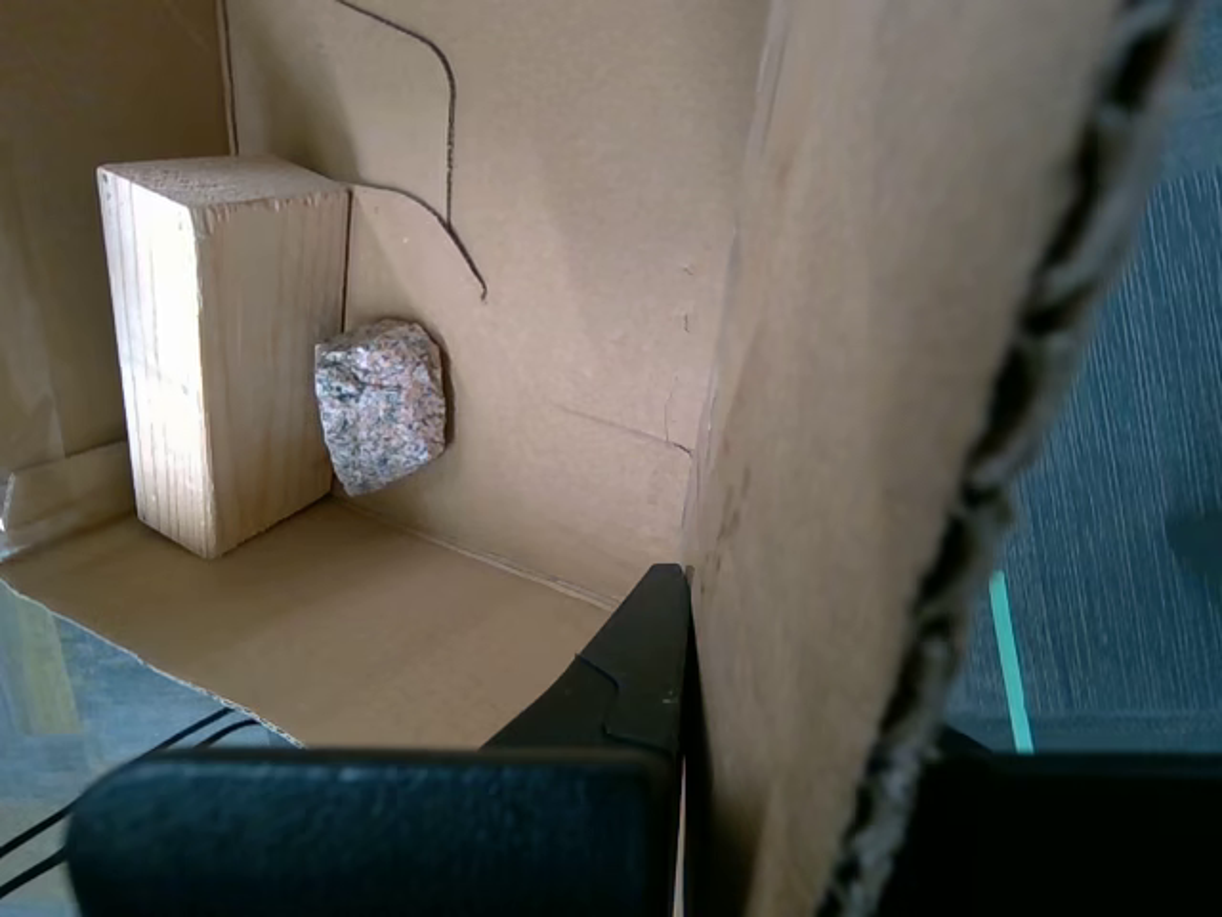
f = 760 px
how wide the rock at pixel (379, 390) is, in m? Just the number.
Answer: 0.040
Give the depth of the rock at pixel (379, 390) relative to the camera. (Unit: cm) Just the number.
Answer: 23.7
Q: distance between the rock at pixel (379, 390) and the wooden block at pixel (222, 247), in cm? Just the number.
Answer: 5.9
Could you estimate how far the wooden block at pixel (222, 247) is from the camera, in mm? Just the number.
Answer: 200
